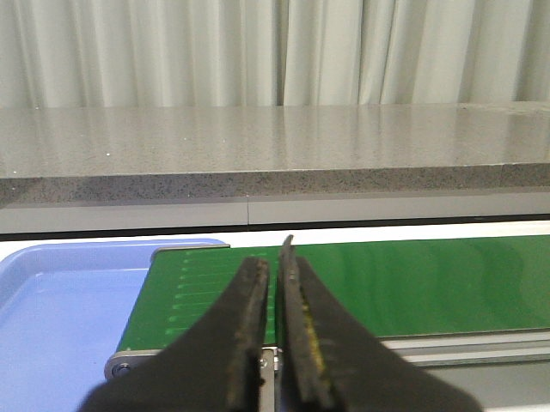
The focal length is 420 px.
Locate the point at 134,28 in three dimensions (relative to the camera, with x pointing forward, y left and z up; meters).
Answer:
(1.111, 0.370, 0.414)

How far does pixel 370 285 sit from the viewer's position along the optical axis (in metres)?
0.371

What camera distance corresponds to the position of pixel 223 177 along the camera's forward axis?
0.600 m

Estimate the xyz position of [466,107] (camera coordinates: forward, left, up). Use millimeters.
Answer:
(1147, -515, 214)

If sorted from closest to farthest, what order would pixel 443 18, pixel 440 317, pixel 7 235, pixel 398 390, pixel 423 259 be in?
pixel 398 390 → pixel 440 317 → pixel 423 259 → pixel 7 235 → pixel 443 18

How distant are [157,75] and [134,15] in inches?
6.17

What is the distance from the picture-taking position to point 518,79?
4.010 ft

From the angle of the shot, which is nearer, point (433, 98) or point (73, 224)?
point (73, 224)

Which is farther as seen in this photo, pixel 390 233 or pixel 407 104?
pixel 407 104

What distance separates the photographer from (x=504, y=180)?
638mm

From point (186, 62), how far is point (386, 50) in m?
0.556

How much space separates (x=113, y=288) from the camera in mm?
484

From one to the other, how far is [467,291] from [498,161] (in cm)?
35.3

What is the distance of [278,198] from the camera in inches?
24.41

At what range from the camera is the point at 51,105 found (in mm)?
1109

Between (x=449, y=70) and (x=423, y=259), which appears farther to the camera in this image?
(x=449, y=70)

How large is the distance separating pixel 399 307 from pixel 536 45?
3.916 ft

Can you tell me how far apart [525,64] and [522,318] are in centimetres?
114.2

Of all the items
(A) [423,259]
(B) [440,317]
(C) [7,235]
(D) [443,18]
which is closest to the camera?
(B) [440,317]

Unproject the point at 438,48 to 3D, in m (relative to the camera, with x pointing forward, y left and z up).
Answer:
(1.206, -0.463, 0.394)

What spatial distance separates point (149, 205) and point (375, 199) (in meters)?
0.332

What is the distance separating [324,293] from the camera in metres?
0.093

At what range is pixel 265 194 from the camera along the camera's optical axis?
0.615m
